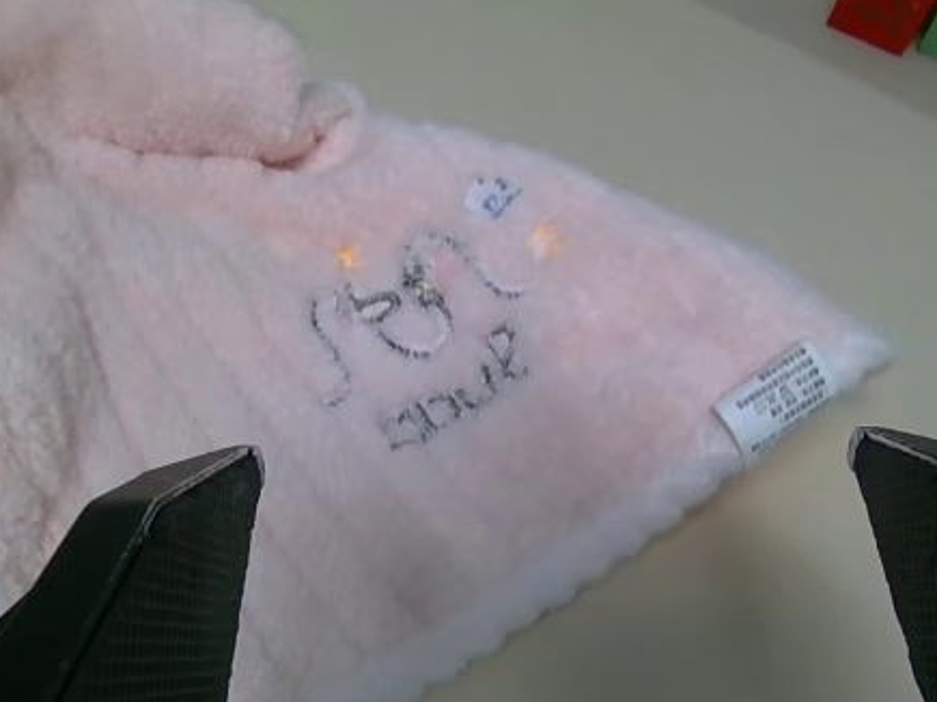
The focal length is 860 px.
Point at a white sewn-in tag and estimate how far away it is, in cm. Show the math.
Pixel: (776, 392)
Edge pixels: (758, 373), (796, 422)
Span in pixels = sqrt((796 - 758)^2 + (422 - 373)^2) = 62 px
Real span ≈ 1.4 cm
Distance from the camera = focal length * real span / span in pixels = 860 * 1.4 / 62 = 19.4 cm
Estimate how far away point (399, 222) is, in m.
0.211
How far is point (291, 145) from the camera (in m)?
0.218
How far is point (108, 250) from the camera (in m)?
0.195
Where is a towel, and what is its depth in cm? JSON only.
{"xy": [231, 332], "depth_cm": 18.6}
